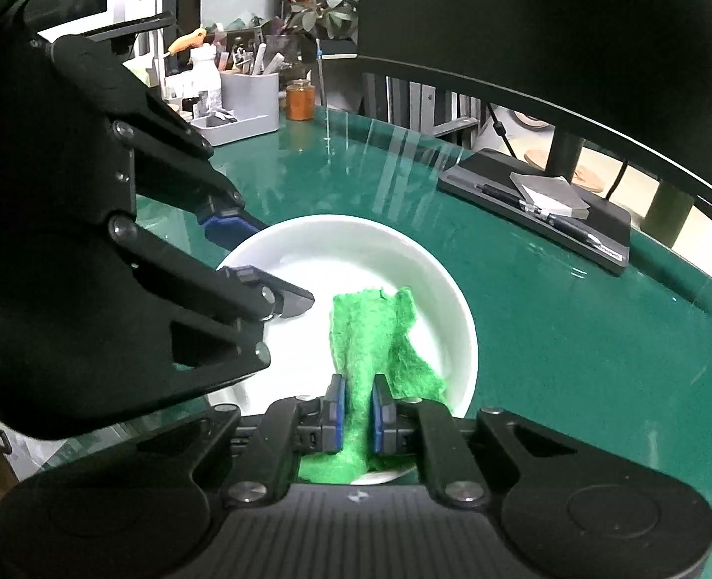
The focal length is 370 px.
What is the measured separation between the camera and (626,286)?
309 mm

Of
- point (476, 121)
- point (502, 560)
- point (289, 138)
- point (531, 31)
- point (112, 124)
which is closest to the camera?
point (502, 560)

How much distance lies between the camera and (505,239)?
347mm

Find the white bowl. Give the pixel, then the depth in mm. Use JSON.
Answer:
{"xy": [439, 283], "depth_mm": 161}

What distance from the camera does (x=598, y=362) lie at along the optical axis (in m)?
0.23

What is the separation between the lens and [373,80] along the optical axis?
1295 mm

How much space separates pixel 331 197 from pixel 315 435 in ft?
1.04

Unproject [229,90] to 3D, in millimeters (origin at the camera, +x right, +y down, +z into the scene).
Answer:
(-207, -327, 522)

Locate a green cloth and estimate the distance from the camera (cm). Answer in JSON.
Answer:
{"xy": [374, 328], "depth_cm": 15.9}

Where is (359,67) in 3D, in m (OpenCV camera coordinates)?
(0.005, -0.304, 0.444)

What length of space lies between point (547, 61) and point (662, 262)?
0.952 feet

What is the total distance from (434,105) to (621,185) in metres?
0.94

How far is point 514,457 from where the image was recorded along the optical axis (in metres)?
0.06

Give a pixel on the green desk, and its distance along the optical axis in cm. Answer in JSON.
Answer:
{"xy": [583, 337], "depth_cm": 25.3}

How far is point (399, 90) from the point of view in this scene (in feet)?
4.52

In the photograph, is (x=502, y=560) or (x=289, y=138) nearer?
(x=502, y=560)

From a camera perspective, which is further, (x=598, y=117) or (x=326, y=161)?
(x=326, y=161)

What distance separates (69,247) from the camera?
0.06 metres

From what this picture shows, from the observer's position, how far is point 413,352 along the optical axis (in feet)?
0.52

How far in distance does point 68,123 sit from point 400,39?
1.424 feet
